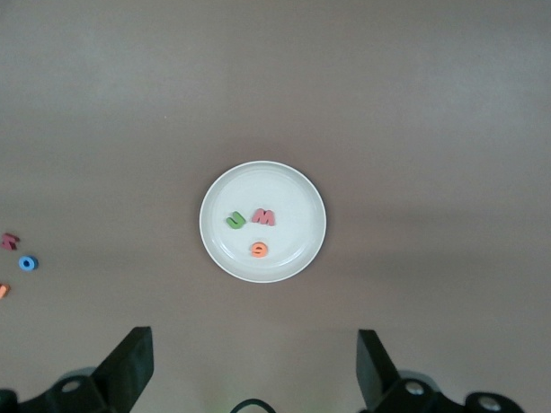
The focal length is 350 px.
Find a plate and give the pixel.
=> (288, 190)
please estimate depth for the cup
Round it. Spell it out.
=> cup not visible
